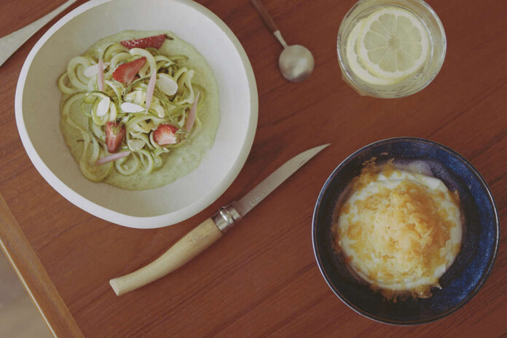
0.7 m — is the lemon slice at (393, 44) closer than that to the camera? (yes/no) Yes.
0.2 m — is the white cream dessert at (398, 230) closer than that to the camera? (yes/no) No.
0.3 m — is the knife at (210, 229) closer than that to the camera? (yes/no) No.
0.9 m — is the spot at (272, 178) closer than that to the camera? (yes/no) Yes.
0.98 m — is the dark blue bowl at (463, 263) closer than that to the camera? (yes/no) Yes.
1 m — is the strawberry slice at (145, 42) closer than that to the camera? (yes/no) Yes.
